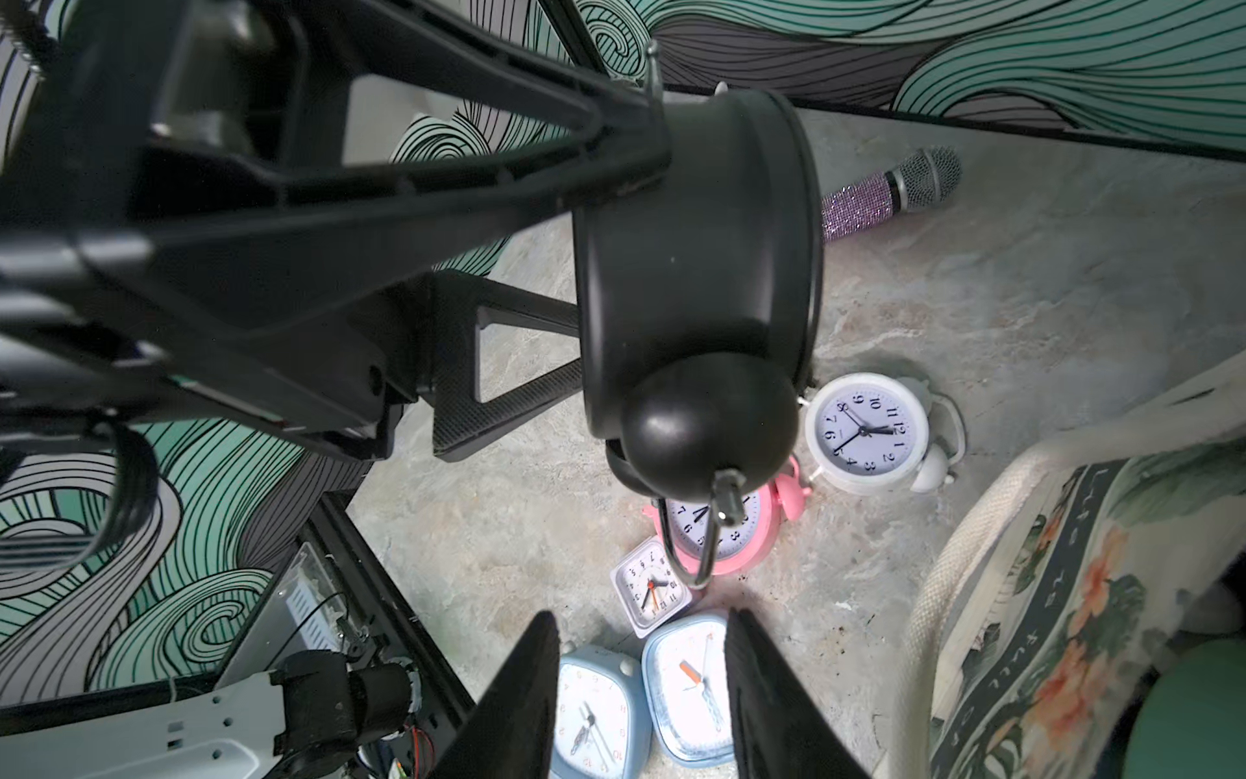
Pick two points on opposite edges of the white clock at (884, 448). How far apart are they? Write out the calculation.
Real size ≈ 8.4 cm
Opposite edges: (881, 375), (887, 490)
Size in the image = sqrt((887 - 881)^2 + (490 - 375)^2) = 115 px
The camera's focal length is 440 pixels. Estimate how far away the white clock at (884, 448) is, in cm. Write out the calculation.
Depth = focal length * real size / size in the image = 440 * 8.4 / 115 = 32.1 cm
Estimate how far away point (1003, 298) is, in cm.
36.6
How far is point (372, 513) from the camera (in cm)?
60.3
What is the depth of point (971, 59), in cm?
39.2
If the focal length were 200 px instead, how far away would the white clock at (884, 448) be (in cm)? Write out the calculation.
Depth = focal length * real size / size in the image = 200 * 8.4 / 115 = 14.6 cm
